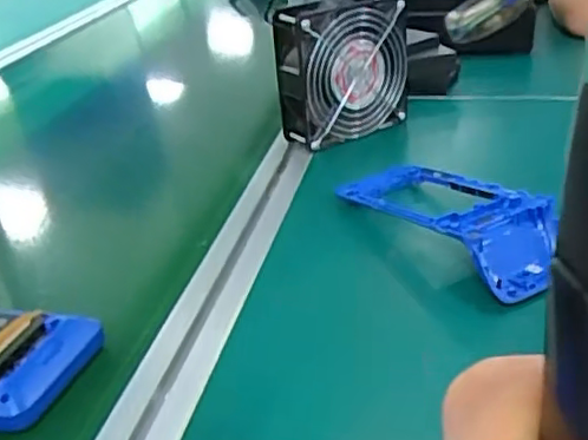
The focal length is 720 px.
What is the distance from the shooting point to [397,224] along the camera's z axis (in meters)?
0.515

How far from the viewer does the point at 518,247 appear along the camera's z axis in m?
0.450

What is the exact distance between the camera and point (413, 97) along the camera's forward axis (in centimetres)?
73.4

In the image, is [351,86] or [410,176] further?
[351,86]

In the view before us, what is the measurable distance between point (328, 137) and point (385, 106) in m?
0.062

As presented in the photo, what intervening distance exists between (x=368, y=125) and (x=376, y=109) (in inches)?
0.63

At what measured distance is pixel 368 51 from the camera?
2.081 ft

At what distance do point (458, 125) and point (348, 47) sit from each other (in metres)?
0.152

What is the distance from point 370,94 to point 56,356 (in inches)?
14.36

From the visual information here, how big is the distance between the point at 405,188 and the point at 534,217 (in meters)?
0.131

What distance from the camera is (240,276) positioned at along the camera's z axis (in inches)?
18.66

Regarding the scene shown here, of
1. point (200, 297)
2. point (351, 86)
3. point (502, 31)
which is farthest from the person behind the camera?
point (502, 31)

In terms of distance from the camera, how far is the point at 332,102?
633 millimetres

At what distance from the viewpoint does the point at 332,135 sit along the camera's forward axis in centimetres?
65.1

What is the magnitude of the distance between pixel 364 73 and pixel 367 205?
0.164m

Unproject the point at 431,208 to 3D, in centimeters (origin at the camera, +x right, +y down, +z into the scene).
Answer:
(10.8, -1.0, 55.8)

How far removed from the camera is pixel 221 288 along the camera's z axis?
460mm

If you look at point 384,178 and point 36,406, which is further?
point 384,178

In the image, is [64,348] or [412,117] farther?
[412,117]

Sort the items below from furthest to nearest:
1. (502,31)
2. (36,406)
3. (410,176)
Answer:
(502,31) > (410,176) > (36,406)

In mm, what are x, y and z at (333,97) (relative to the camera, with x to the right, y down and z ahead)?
(36, -105, 631)

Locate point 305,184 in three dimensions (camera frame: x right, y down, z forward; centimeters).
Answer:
(1.0, -2.8, 59.2)

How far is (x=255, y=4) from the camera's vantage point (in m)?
1.266
